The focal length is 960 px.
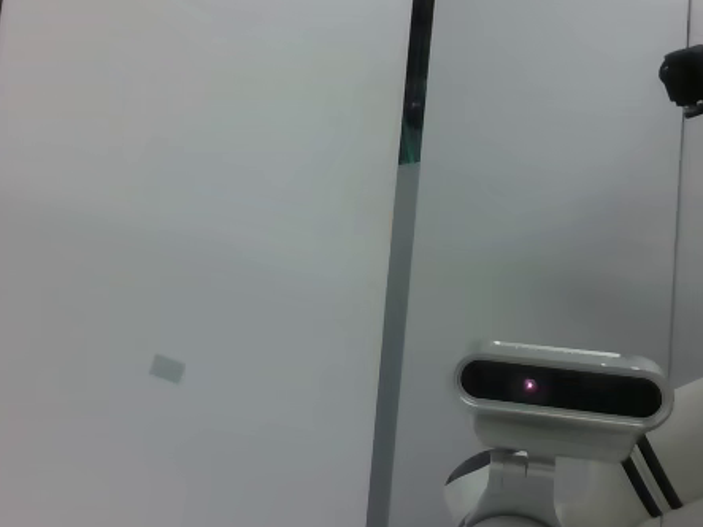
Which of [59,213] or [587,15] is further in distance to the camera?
[587,15]

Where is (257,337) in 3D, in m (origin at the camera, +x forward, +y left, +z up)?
(0.839, 0.082, -0.065)

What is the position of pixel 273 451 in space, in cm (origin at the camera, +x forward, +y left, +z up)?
(83.2, 6.7, -16.3)

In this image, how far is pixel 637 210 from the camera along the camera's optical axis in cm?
144.4

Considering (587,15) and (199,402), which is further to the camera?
(587,15)

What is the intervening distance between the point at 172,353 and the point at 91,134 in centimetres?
20.4

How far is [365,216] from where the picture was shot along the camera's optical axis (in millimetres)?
864

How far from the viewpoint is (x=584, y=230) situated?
1.438m

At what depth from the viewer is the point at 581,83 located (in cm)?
146.1

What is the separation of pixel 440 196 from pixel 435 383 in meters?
0.276

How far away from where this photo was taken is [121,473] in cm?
81.4

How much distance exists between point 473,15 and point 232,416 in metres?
0.865

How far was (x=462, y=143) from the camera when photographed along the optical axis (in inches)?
56.96

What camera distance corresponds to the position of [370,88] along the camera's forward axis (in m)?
0.880

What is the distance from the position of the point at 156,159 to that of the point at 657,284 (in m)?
0.860

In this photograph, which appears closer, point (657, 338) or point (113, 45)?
point (113, 45)

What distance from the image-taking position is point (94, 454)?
81.2 centimetres

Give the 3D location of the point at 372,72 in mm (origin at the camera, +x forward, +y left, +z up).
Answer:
(882, -19, 174)

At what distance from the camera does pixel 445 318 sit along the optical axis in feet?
4.663

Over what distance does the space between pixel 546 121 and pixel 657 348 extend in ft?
1.203

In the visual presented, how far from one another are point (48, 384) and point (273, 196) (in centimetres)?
25.3
